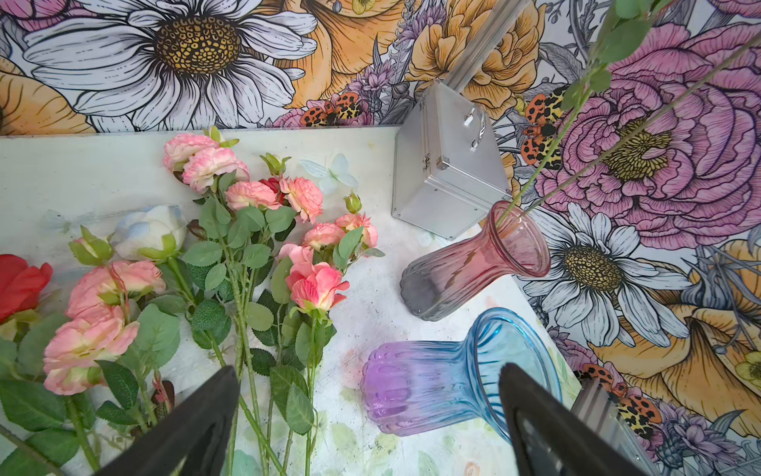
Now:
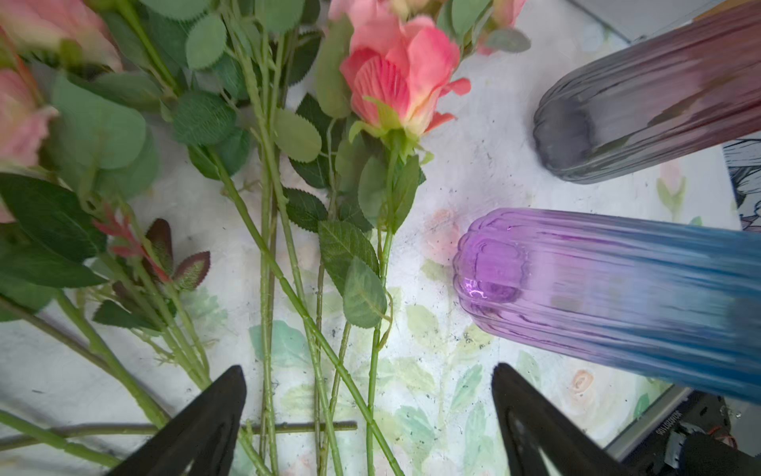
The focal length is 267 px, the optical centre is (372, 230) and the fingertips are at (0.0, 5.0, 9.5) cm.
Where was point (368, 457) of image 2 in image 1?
out of view
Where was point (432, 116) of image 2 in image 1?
[333, 299]
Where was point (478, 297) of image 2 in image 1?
[376, 405]
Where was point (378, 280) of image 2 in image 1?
[307, 399]
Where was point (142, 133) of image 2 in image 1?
[177, 328]
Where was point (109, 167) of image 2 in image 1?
[156, 349]
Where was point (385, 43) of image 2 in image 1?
[306, 273]
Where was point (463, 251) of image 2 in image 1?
[366, 375]
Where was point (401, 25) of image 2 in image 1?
[312, 266]
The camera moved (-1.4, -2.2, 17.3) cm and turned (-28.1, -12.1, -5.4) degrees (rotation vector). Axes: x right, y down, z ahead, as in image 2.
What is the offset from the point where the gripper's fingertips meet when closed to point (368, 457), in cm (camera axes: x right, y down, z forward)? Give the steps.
Match in image 1: out of view, so can't triangulate
Estimated depth ≈ 21.2 cm
Right of the camera ≈ -0.3 cm
Down from the camera ≈ 16.9 cm
From the fingertips = (right, down, depth) − fingertips = (-0.3, 16.9, 21.2) − (0.0, 5.0, 9.5) = (-0.3, 11.9, 11.7) cm
If I closed now, would that point be between the fingertips? no
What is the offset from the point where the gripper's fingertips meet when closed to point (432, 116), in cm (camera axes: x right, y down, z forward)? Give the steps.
Match in image 1: (333, 299)
Lens distortion: small, but non-square pixels can throw off triangulation
Estimated depth ≈ 17.0 cm
Right of the camera ≈ 3.8 cm
Down from the camera ≈ -6.8 cm
From the fingertips = (right, down, depth) − fingertips = (3.8, -6.8, 17.0) − (0.0, 5.0, 9.5) = (3.8, -11.8, 7.5) cm
If I closed now, would that point be between the fingertips? no
